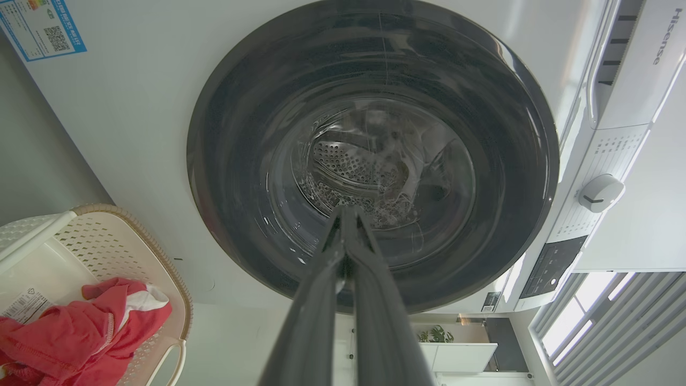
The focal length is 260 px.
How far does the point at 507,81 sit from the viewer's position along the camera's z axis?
0.879 ft

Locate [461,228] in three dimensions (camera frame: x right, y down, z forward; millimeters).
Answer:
(180, 38, 402)

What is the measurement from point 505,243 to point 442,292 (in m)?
0.138

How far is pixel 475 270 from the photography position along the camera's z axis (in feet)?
1.362

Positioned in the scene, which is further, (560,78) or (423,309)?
(423,309)

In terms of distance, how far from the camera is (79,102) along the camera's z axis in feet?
1.180

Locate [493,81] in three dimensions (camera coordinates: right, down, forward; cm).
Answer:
(15.7, -12.9, 27.1)

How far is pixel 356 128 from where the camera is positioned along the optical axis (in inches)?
14.33

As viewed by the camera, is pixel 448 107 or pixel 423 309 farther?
pixel 423 309

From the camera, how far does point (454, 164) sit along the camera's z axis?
1.175 feet

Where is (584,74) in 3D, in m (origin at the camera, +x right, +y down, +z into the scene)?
(0.291, -0.156, 0.301)

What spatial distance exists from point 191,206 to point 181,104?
174 millimetres

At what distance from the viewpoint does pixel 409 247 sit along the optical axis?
45.5 cm

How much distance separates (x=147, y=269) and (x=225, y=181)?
22.4 cm

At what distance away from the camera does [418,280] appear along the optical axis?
0.460 m

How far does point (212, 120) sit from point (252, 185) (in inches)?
4.17

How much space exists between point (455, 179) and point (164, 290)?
1.672ft

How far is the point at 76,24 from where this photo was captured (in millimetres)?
300

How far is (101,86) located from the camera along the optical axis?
13.50 inches

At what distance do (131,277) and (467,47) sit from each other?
591 mm

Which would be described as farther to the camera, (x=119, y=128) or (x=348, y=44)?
(x=119, y=128)
